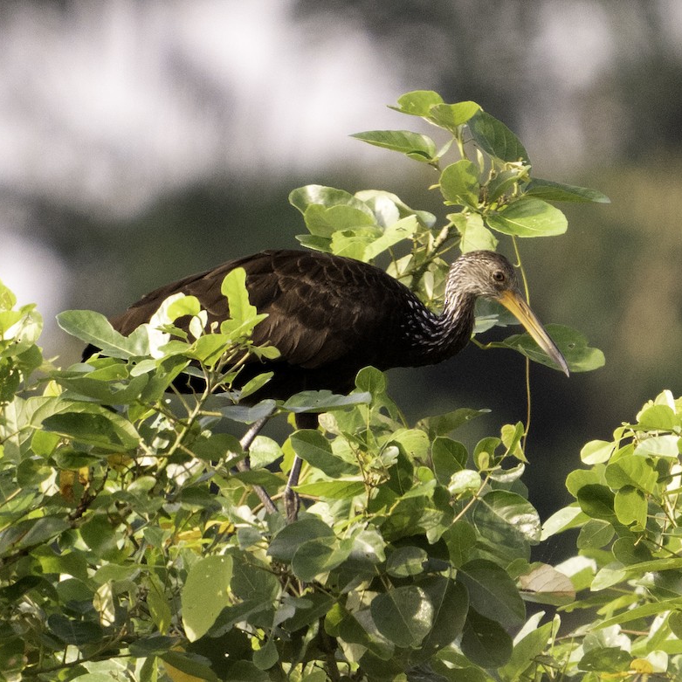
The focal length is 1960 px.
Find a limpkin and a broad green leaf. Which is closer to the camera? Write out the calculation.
Limpkin: at (344, 318), depth ≈ 212.0 cm
Broad green leaf: at (563, 344), depth ≈ 176.1 cm
Comparison: 176.1 < 212.0
Answer: broad green leaf
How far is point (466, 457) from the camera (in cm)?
144.0
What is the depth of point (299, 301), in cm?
210.8
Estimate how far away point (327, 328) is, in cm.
211.5
